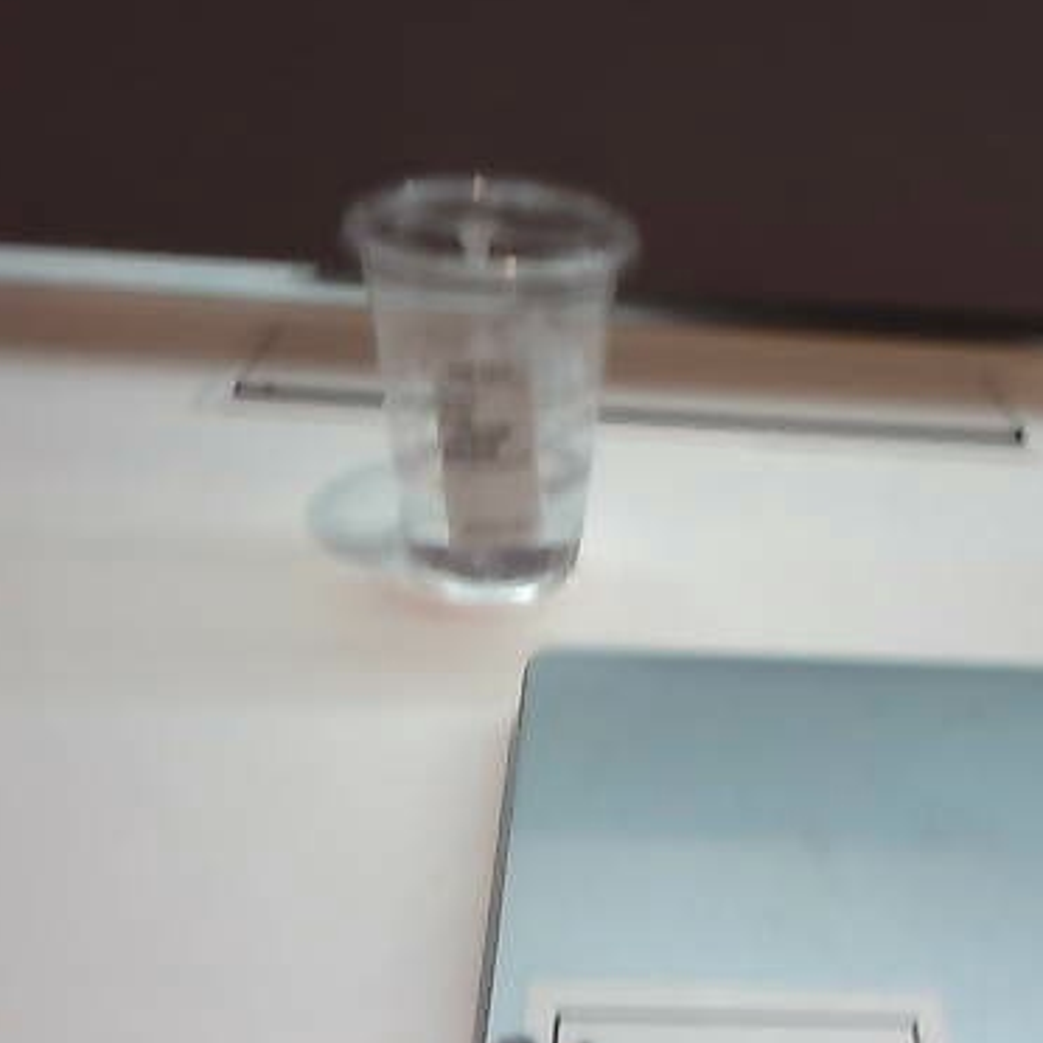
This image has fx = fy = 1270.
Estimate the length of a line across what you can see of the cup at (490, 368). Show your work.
Physical size ≈ 14.5 cm
Edges: (490, 178), (490, 598)
Size in pixels = 598 − 178 = 420 px
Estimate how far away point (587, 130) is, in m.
0.649
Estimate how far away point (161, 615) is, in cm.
42.7
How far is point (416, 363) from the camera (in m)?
0.405
